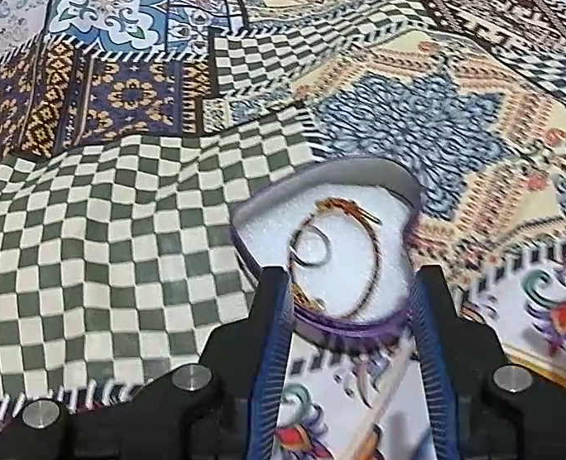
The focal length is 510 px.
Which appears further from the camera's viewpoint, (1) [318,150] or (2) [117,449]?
(1) [318,150]

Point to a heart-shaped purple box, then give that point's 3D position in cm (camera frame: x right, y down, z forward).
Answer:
(354, 331), at (3.2, 4.7, 23.2)

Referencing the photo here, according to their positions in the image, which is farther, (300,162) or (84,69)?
(84,69)

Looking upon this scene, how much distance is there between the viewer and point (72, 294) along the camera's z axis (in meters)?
0.27

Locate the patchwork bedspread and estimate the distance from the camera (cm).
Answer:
(155, 251), 28.7 cm

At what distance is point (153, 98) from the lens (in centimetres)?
41.2

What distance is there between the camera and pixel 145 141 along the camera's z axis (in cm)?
35.3

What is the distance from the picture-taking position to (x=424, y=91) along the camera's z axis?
1.129 ft

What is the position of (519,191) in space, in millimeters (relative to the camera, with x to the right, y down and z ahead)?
(132, -19, 265)

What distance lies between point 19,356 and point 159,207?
0.12 meters

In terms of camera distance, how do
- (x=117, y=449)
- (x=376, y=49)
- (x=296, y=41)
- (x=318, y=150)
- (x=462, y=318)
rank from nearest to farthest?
(x=117, y=449)
(x=462, y=318)
(x=318, y=150)
(x=376, y=49)
(x=296, y=41)

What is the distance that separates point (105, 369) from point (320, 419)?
11.0 cm

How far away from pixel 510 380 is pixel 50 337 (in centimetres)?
24.7

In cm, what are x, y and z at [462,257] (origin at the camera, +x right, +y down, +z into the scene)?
(9.4, 1.6, 25.8)

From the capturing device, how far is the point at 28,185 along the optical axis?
32.3cm

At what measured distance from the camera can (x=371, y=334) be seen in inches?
9.20

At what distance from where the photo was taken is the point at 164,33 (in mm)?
459

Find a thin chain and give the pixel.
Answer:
(366, 275)

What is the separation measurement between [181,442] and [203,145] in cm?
31.1

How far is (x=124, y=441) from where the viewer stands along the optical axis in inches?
2.79
